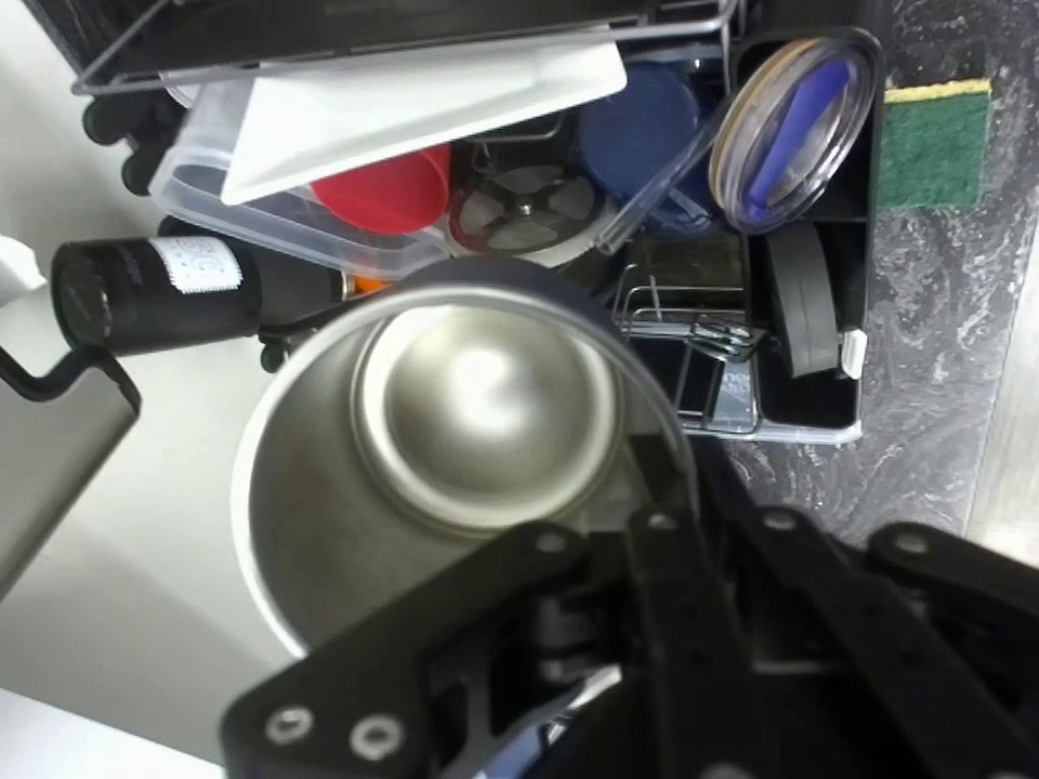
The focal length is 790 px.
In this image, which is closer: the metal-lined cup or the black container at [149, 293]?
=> The metal-lined cup
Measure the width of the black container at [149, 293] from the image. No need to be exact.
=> Roughly 7 cm
